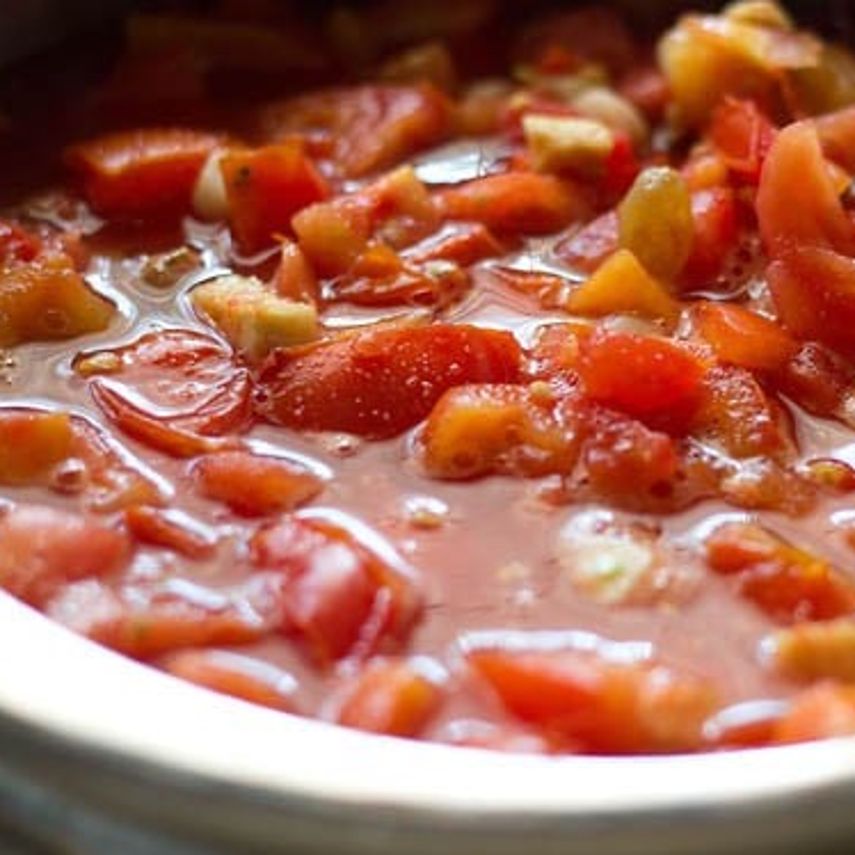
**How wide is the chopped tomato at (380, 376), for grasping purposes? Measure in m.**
approximately 0.016 m

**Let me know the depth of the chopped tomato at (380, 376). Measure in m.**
approximately 0.377 m

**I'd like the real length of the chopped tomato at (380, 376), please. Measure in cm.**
approximately 3.9 cm

